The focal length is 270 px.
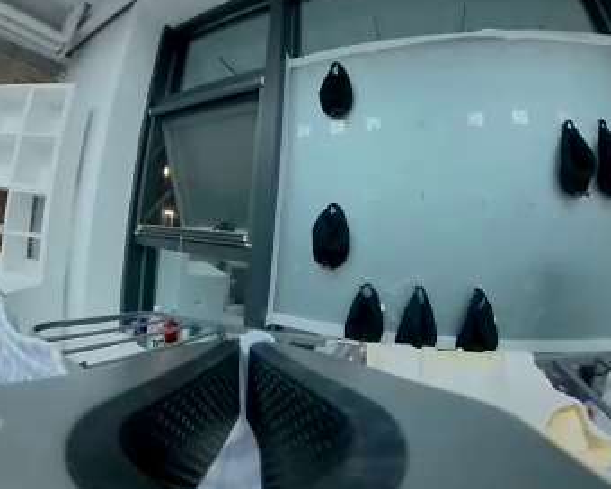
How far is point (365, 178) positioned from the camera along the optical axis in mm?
1075

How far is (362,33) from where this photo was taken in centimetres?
112.6

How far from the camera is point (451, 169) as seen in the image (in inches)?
38.20

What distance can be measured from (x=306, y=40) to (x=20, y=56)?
2292 millimetres

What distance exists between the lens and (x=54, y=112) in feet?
3.46

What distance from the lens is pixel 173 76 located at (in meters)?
1.51

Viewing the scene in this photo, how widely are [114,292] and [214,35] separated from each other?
1812 millimetres

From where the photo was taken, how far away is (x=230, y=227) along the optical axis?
4.926ft

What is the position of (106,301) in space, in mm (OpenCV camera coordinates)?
(-1124, 368, 1317)

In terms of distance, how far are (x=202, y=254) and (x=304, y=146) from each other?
2.285ft

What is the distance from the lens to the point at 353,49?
3.523ft

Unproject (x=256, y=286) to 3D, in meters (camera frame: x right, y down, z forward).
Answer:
(-0.199, 0.176, 1.111)

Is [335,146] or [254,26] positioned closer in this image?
[335,146]

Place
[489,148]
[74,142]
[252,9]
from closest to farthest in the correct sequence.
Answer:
[489,148] < [74,142] < [252,9]

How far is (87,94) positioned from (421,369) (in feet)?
7.29

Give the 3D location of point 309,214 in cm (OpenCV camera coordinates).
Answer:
(2.1, -12.4, 115.2)

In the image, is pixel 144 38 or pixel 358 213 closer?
pixel 358 213

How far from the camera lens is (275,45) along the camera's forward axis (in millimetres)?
1086

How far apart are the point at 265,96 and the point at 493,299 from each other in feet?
4.00

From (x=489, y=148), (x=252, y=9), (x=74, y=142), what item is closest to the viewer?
(x=489, y=148)

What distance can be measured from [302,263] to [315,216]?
0.20 metres

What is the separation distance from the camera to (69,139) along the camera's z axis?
1077mm
